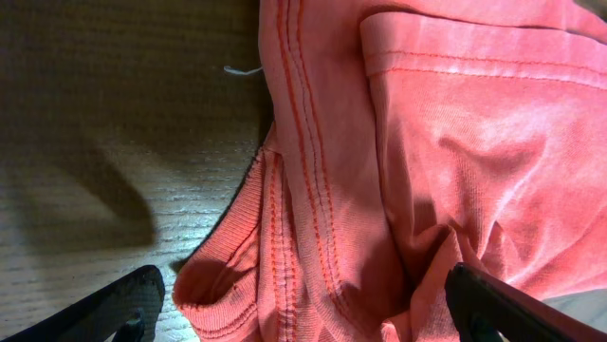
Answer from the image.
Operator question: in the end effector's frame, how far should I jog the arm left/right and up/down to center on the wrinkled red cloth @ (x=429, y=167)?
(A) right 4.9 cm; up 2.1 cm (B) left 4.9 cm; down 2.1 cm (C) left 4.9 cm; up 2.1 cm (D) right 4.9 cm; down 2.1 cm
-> A
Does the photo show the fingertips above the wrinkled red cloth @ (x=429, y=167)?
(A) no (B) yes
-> A
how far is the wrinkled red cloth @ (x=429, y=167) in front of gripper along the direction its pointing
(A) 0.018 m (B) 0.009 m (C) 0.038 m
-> C
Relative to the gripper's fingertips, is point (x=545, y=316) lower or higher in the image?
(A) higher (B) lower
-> B
